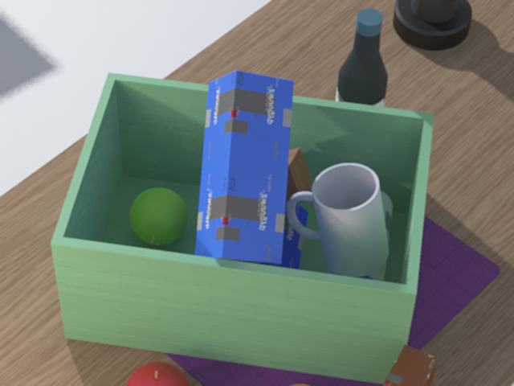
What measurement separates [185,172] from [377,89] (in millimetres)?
260

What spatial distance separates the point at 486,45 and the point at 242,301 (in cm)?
64.4

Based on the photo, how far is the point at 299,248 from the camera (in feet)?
4.980

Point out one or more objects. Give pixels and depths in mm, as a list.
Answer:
- mug [346, 229]: 1412 mm

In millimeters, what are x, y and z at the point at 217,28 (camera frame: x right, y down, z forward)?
(-88, -365, 2922)

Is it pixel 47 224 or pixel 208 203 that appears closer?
pixel 208 203

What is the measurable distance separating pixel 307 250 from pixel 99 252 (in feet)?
1.025

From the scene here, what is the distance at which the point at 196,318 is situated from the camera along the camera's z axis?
4.664ft

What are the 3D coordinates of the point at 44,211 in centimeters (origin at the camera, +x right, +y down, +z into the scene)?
(-26.1, 2.3, 161.7)

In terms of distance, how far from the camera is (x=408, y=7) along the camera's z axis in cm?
182.9

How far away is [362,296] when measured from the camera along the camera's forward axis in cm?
134.7

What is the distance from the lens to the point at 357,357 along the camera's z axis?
1.429m

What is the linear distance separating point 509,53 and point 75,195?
713 mm

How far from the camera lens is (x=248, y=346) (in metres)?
1.447

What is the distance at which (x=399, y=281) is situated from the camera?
155.0 centimetres

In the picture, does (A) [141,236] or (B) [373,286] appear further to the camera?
(A) [141,236]

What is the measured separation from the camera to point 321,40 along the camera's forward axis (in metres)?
1.833

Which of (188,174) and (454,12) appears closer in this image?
(188,174)
